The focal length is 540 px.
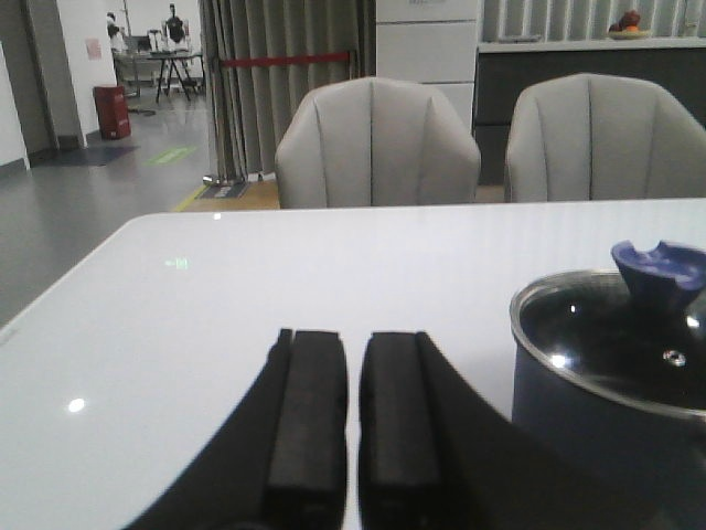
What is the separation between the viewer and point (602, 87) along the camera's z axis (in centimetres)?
131.7

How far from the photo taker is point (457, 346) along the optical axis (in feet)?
1.62

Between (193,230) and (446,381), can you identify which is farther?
(193,230)

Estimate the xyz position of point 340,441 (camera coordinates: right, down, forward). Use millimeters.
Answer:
(-2, 31, 85)

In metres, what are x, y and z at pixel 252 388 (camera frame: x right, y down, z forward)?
(-0.017, 0.025, 0.093)

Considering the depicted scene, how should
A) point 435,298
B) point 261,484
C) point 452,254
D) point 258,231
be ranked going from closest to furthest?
point 261,484, point 435,298, point 452,254, point 258,231

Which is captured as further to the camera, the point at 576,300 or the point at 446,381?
the point at 576,300

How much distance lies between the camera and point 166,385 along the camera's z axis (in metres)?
0.45

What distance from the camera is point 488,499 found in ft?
0.22

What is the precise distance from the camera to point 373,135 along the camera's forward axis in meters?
1.35

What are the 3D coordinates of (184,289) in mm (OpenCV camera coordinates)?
(-192, 56, 615)

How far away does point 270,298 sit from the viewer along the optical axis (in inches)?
23.29

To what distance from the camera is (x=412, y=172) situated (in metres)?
1.33

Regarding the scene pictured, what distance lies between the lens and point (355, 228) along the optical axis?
79.9 centimetres

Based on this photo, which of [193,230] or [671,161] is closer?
[193,230]

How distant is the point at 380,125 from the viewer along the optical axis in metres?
1.35

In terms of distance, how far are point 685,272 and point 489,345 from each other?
20.7 cm

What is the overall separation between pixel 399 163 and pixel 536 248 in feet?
2.19

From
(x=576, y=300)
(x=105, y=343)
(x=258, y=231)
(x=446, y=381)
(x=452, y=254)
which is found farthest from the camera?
(x=258, y=231)

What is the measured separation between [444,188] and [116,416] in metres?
0.99

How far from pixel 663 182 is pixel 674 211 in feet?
1.60

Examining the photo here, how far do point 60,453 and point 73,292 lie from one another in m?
0.28
